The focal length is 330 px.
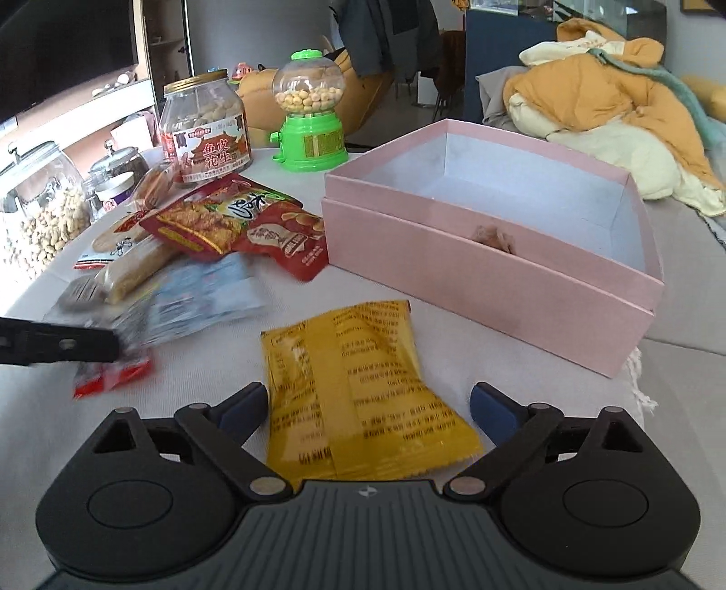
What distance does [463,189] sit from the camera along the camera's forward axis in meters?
0.32

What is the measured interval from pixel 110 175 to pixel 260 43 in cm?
328.2

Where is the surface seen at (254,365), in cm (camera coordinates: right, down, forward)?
(-5.9, 3.1, 17.0)

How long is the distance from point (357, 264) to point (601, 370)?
0.16 metres

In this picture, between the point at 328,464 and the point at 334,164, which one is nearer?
the point at 328,464

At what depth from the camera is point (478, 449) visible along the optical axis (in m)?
0.12

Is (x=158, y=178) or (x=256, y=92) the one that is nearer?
(x=158, y=178)

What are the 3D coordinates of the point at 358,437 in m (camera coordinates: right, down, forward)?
(-0.003, 0.047, 0.115)

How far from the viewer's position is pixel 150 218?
23.8 centimetres

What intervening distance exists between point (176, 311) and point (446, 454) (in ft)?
0.57

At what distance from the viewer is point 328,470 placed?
10.8 centimetres

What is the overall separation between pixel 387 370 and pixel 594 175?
285 millimetres

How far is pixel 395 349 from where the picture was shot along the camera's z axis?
0.494 feet

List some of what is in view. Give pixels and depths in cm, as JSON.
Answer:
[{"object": "green candy dispenser", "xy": [311, 132], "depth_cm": 35.0}, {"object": "yellow snack packet", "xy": [359, 400], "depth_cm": 12.5}, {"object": "open pink box", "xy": [495, 236], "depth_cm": 15.2}, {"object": "red label", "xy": [204, 131], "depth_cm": 32.7}]

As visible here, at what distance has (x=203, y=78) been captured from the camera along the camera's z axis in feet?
0.99

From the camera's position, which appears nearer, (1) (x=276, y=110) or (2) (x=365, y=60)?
(2) (x=365, y=60)

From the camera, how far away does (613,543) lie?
3.3 centimetres

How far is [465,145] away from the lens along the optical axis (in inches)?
12.79
